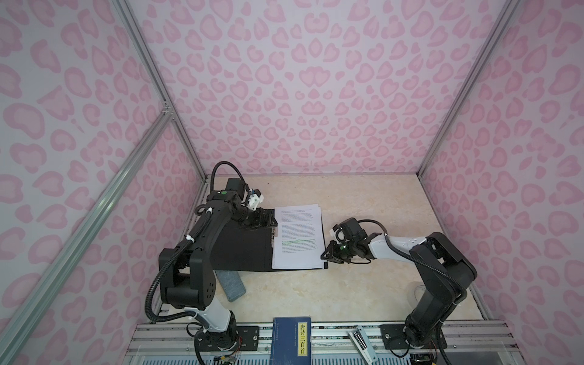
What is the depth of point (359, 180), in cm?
120.8
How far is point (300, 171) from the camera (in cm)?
124.5
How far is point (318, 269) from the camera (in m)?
0.89
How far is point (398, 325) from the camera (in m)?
0.77
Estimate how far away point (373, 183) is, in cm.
120.5
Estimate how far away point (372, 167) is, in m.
1.24
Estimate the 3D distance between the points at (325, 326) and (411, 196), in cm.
74.3
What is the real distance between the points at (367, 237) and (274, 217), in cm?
46.3
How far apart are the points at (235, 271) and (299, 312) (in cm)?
28.0
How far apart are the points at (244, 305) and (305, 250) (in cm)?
30.7
